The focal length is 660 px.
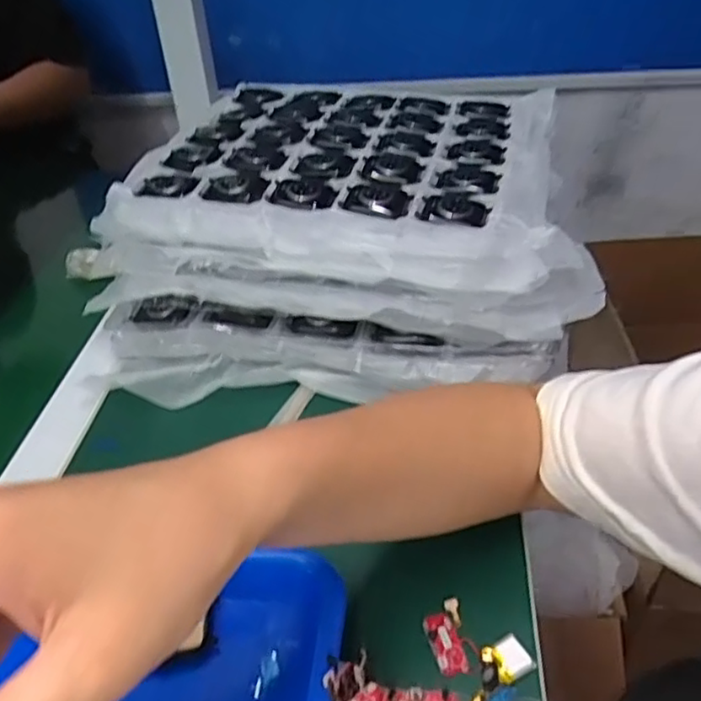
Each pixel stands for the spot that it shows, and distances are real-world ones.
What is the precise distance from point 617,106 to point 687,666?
82.1 cm

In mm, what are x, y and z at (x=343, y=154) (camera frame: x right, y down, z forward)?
(-5, -147, 493)

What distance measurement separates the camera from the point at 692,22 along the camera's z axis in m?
0.859

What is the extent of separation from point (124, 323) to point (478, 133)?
309 millimetres

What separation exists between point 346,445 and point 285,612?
0.405 ft

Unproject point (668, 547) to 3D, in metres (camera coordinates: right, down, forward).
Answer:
(0.142, 0.088, 0.292)

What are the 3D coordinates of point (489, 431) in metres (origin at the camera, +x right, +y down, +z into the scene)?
(0.067, 0.039, 0.315)

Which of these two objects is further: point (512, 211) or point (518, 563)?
point (512, 211)

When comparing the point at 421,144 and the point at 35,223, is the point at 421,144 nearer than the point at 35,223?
Yes

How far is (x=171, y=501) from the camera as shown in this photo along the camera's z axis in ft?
0.617

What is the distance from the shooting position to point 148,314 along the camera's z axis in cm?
49.6

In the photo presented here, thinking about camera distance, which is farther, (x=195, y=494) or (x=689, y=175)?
(x=689, y=175)

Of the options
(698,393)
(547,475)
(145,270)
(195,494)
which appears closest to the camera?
(195,494)

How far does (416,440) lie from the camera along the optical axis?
0.288 metres

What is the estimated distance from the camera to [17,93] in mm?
1005

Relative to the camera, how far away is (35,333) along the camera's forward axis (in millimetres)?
1134

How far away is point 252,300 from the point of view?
0.454 meters

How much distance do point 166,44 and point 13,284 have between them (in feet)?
2.160

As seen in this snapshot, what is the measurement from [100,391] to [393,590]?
243 mm

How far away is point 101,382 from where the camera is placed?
0.451 m

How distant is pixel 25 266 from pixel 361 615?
104.2cm

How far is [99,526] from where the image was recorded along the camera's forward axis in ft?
0.568

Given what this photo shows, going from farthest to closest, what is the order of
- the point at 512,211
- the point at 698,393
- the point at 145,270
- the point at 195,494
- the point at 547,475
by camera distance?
the point at 145,270, the point at 512,211, the point at 547,475, the point at 698,393, the point at 195,494
